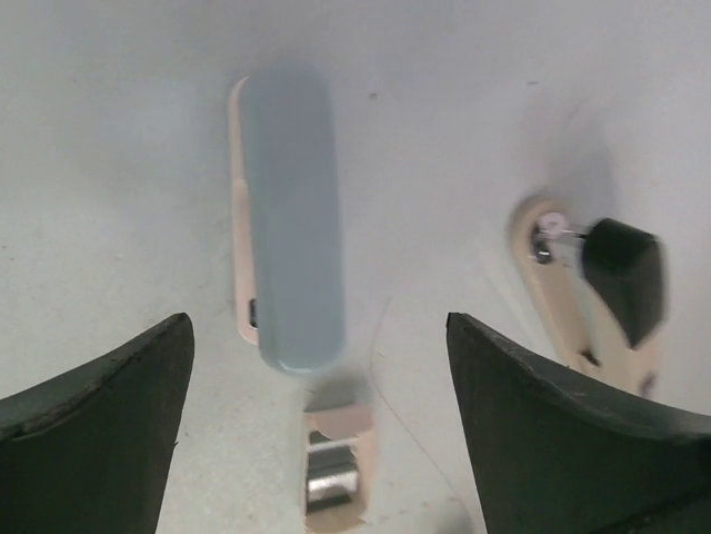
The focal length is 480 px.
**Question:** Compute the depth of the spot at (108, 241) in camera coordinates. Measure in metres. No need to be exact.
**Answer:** ~0.17 m

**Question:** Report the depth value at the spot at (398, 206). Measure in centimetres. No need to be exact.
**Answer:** ~22 cm

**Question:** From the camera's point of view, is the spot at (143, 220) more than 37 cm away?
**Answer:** no

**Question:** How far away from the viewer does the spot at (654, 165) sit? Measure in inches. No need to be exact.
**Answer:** ~12 in

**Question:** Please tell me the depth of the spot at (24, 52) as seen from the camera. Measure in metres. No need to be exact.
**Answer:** ~0.15 m

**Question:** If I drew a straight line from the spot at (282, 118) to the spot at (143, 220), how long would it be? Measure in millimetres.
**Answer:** ~67 mm

